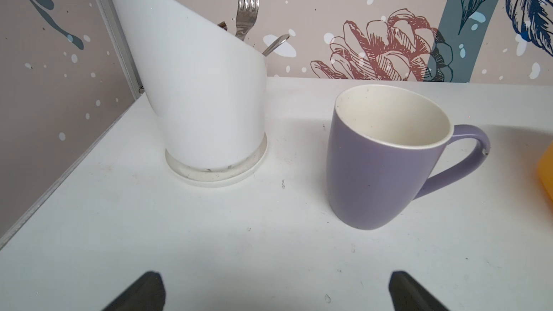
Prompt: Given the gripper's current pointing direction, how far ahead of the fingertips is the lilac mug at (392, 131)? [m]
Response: ~0.125 m

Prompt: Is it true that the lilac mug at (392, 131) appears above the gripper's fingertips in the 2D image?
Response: yes

